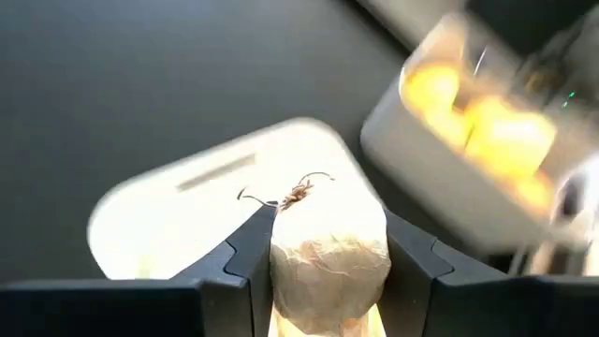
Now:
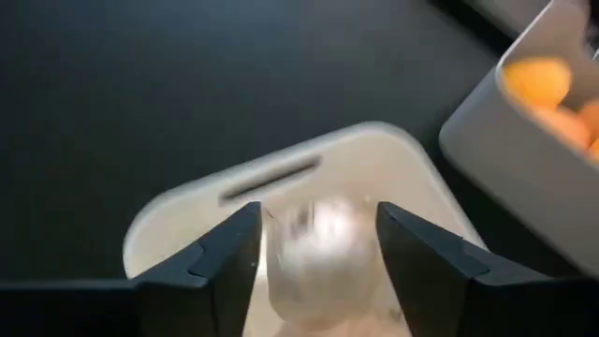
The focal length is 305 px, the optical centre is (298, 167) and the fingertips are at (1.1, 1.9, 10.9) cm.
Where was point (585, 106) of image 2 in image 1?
[468, 107]
